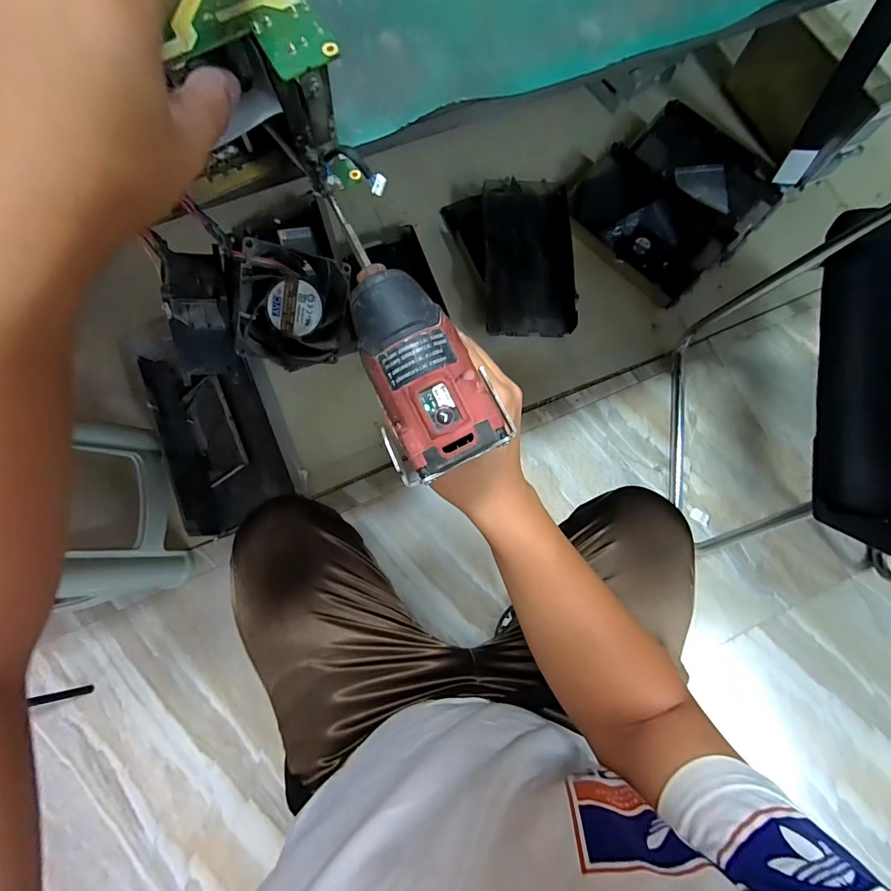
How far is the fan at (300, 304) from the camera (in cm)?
31.6
